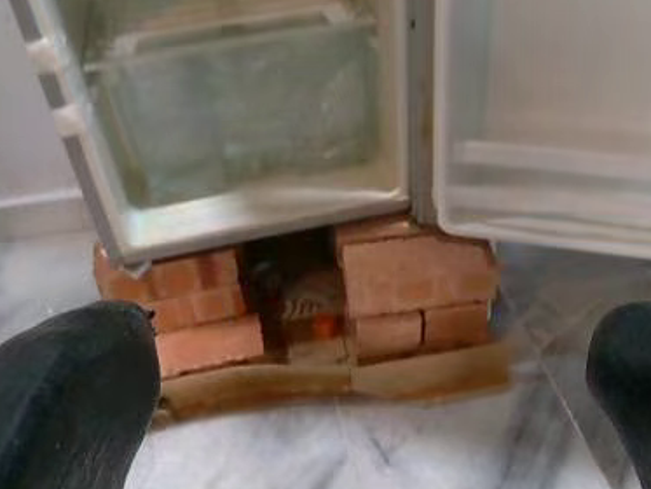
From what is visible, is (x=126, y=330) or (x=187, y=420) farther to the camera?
(x=187, y=420)

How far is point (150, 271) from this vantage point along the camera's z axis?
1004mm

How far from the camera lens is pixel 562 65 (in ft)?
2.433

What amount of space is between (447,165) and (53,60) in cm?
44.9

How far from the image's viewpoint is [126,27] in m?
0.909

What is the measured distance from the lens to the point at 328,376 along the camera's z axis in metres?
1.017

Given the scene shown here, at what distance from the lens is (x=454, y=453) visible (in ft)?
3.074

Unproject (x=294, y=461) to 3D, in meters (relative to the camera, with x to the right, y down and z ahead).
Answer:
(-0.044, 0.296, 0.945)

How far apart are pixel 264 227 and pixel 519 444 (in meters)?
0.454

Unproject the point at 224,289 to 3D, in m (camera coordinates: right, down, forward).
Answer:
(-0.151, 0.068, 1.051)

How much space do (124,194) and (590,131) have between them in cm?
58.7

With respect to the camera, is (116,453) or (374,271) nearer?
(116,453)

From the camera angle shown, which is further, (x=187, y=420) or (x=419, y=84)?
(x=187, y=420)

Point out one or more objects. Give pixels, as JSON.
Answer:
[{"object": "clear drawer", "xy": [238, 105]}]

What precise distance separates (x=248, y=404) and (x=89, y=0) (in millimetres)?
593

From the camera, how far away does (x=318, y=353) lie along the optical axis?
1095 mm

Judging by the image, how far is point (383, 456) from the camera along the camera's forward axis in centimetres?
94.1

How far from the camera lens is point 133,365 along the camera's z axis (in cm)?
9.1
